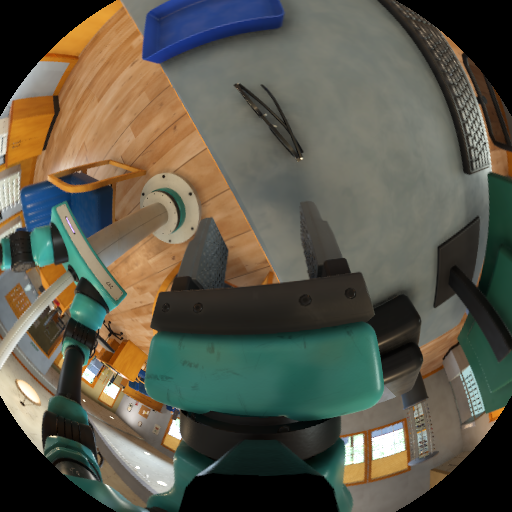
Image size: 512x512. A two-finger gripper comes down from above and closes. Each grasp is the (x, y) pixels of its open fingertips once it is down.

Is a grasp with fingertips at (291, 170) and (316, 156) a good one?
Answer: No

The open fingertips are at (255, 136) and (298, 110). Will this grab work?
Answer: Yes

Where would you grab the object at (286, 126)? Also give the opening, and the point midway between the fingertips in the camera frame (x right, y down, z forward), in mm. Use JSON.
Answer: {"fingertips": [[257, 128], [290, 111]], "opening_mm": 51, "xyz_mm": [24, -181, 183]}

